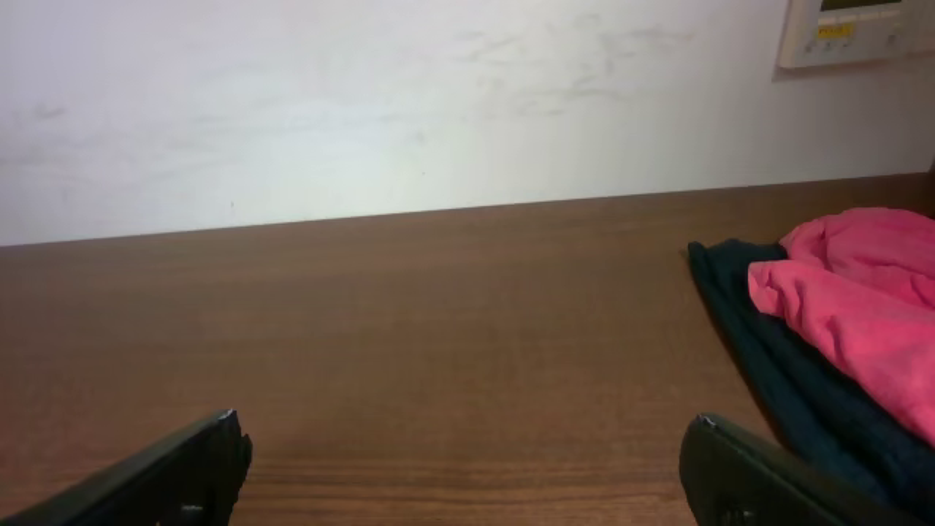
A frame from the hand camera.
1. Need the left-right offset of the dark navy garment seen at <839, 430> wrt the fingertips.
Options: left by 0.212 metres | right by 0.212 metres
right by 0.212 metres
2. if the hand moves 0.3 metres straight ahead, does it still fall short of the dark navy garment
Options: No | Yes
No
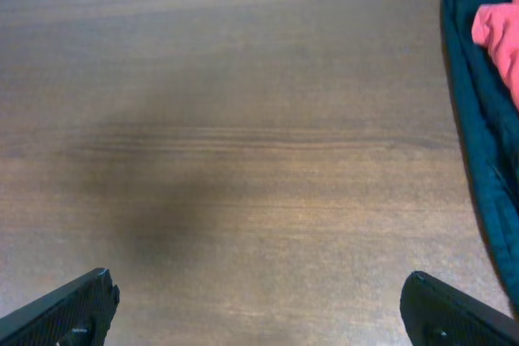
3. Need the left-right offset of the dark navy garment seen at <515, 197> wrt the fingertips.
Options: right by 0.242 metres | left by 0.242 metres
right by 0.242 metres
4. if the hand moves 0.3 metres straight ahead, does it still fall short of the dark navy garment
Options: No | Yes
No
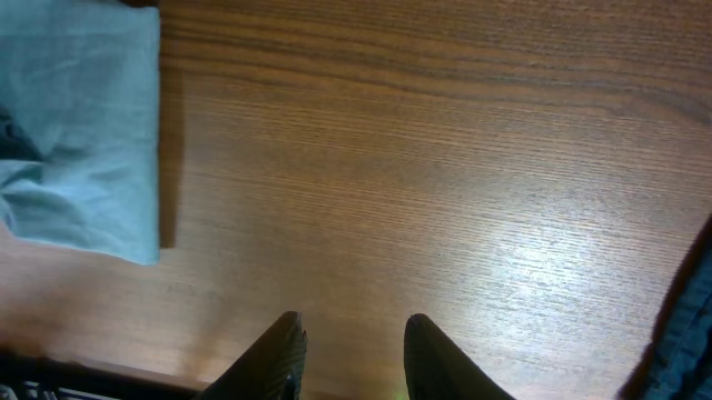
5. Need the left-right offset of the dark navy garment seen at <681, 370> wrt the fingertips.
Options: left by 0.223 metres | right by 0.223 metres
right by 0.223 metres
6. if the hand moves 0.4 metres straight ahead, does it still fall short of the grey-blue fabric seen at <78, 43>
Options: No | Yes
No
